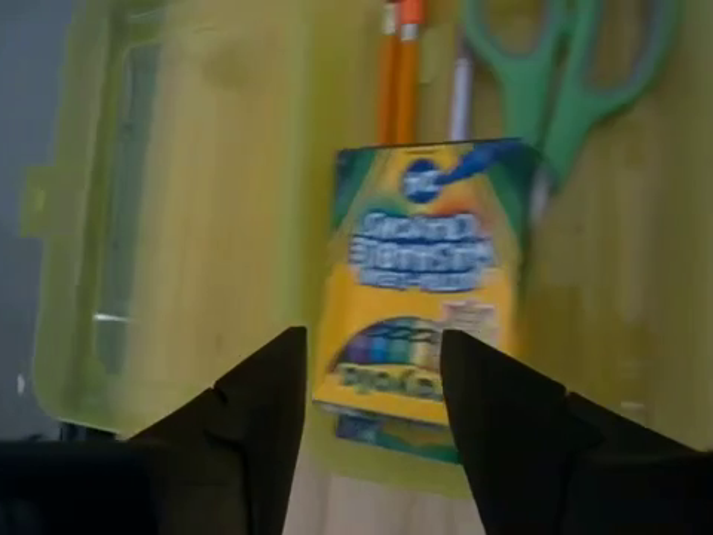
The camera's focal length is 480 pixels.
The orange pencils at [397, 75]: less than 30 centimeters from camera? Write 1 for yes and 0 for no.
1
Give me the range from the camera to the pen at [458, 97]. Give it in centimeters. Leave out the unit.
19.9
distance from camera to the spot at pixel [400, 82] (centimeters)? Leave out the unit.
20.8
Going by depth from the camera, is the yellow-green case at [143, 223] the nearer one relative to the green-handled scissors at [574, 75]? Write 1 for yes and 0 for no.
0
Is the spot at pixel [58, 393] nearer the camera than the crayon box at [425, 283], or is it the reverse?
crayon box at [425, 283]
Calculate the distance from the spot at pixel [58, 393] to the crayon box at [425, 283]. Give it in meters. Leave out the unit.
0.187
